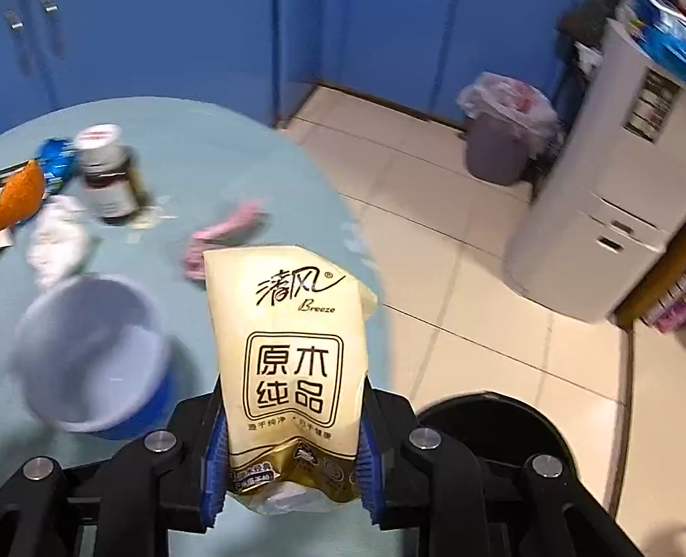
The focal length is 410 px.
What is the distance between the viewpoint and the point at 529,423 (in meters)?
0.366

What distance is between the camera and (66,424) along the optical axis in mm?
142

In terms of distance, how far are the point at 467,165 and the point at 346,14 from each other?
27.27 inches

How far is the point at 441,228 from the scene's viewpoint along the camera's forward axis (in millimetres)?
1157

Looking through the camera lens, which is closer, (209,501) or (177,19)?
(209,501)

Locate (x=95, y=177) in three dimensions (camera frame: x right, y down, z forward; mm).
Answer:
(-170, -70, 239)

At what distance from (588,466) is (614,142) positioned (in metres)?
0.719

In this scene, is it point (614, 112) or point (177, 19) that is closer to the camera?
point (614, 112)

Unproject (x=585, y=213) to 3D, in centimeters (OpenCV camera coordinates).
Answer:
(54.5, -13.4, 78.7)

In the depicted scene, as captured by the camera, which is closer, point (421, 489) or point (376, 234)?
point (421, 489)

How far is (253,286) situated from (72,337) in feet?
0.554

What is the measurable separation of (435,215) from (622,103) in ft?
2.206

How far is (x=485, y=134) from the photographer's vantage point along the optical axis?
1191 millimetres

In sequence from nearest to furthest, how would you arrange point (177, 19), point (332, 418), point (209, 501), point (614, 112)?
1. point (209, 501)
2. point (332, 418)
3. point (614, 112)
4. point (177, 19)

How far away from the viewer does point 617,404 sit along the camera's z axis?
87.4cm

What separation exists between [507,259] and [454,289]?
0.198 m

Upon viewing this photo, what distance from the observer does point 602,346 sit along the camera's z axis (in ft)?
3.202

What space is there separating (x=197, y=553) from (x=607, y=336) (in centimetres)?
118.5

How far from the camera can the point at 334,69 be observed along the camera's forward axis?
1.462m

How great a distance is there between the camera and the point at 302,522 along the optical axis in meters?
0.175

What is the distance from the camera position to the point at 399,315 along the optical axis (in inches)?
38.22

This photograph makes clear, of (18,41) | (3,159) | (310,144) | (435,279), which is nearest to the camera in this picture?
(3,159)

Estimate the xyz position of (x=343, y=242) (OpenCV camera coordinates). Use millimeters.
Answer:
(1, -25, 283)
